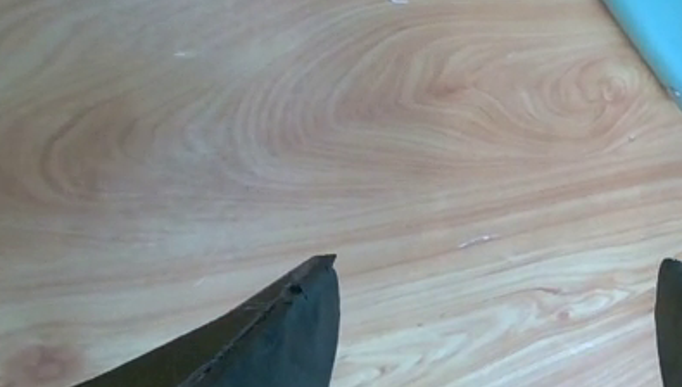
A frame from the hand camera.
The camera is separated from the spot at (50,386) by 0.192 m.
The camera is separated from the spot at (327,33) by 0.201 m.
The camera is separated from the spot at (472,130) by 0.236 m.
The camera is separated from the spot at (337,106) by 0.209 m.
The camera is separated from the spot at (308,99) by 0.203 m.
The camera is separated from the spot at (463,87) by 0.230 m.
